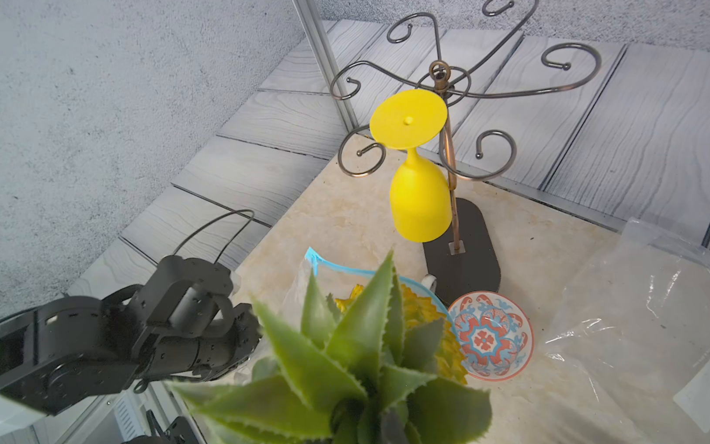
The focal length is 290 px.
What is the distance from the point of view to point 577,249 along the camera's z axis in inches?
18.49

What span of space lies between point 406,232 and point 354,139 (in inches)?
17.70

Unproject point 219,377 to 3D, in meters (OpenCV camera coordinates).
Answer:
(-0.160, 0.172, 0.336)

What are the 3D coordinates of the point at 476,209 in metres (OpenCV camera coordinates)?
(0.228, -0.019, 0.550)

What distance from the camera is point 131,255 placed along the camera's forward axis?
1.894 ft

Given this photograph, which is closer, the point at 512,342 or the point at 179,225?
the point at 512,342

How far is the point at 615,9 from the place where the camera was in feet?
1.185

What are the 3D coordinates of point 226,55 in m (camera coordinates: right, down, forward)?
(-0.240, -0.286, 0.576)

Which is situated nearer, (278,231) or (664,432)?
(664,432)

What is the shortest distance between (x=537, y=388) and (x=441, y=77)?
402mm

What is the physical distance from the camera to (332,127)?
0.783 metres

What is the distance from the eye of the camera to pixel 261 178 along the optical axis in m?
0.701

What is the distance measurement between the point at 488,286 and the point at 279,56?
589 millimetres

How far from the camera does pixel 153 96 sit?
1.698 feet

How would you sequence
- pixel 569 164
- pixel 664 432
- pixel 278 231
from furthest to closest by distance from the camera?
pixel 278 231
pixel 569 164
pixel 664 432

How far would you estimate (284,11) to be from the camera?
621 mm

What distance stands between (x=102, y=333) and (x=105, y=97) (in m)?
0.389

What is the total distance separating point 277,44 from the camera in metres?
0.632

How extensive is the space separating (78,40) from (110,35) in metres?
0.040

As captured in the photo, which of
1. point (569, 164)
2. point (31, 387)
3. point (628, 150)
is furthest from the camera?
point (569, 164)

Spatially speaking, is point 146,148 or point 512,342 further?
point 146,148

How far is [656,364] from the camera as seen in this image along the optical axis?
36.7 cm

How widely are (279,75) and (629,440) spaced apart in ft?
2.629
